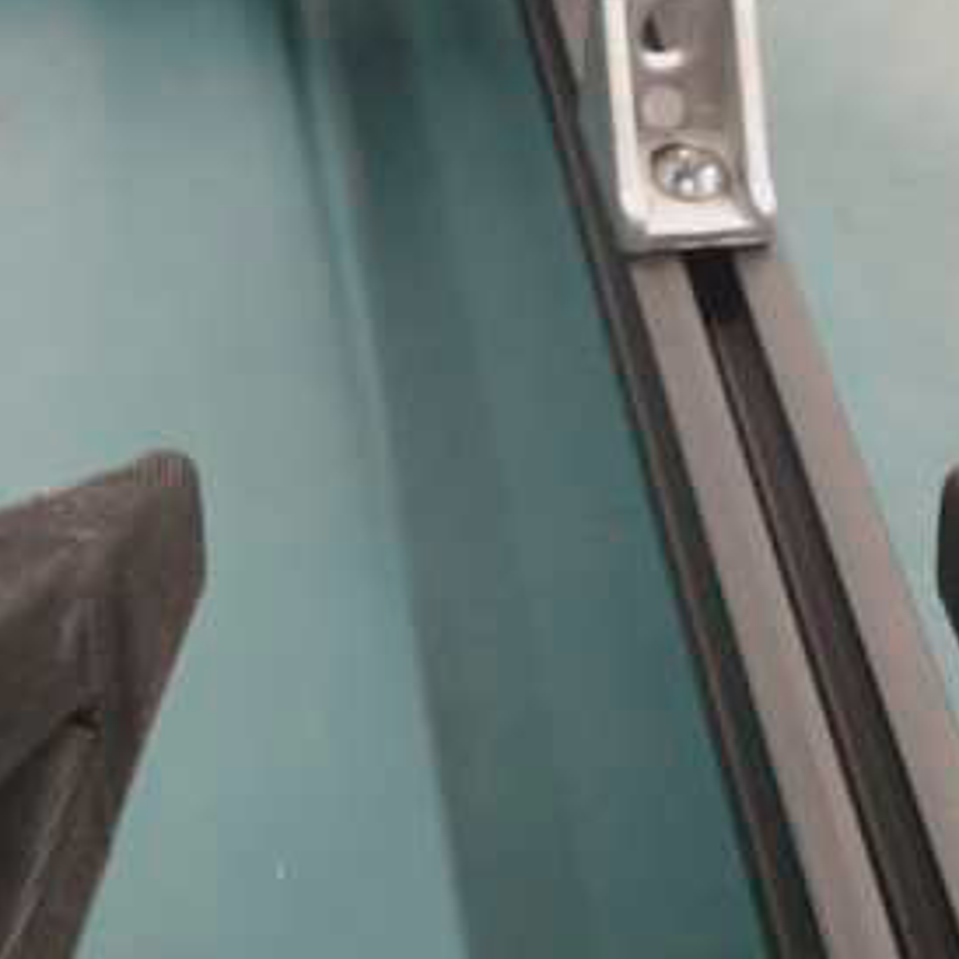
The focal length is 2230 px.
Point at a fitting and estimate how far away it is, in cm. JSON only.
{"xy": [680, 78], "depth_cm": 26.0}
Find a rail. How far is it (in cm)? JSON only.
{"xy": [764, 502], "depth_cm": 22.9}
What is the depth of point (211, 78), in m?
0.34
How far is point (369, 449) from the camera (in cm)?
28.0
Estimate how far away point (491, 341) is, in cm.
29.6
